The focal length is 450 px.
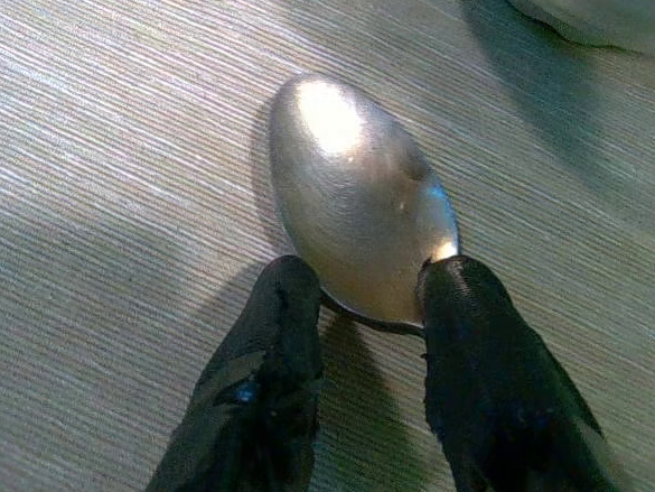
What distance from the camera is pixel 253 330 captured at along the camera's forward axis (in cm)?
7.8

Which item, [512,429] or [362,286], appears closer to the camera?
[512,429]

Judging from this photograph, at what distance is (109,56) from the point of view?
0.381 feet

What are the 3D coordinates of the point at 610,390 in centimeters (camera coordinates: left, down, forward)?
(-6.7, 3.4, 10.5)

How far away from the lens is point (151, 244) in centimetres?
10.5

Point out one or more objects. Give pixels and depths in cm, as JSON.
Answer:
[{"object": "spoon", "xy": [355, 228], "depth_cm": 11.1}]

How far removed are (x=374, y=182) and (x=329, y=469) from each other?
0.219 ft

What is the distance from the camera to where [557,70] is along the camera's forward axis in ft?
0.41

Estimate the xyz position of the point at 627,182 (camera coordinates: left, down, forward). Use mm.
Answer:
(-81, -17, 120)

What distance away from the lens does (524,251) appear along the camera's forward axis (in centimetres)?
11.1

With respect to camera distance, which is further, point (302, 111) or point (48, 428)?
point (302, 111)

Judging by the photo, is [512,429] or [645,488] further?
[645,488]

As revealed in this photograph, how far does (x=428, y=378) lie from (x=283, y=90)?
7.7 centimetres

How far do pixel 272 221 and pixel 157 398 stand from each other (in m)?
0.05

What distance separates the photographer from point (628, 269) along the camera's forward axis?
113 mm

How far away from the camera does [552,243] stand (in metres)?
0.11

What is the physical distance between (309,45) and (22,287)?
9.1 cm

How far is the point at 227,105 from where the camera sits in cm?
11.5
